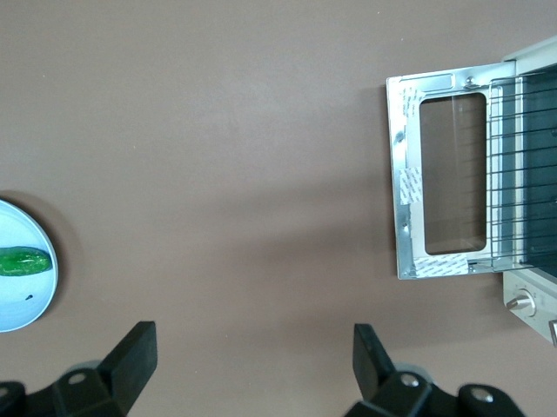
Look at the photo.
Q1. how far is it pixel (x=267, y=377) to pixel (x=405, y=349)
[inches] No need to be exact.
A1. 9

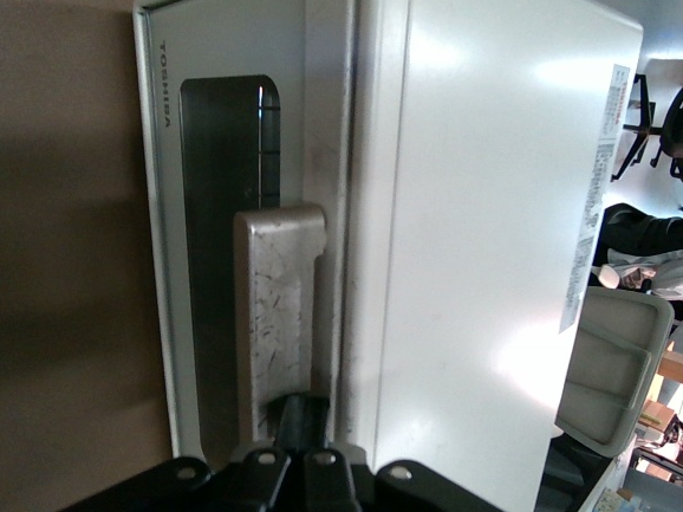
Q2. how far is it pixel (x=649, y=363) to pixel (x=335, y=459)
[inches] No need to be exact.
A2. 53

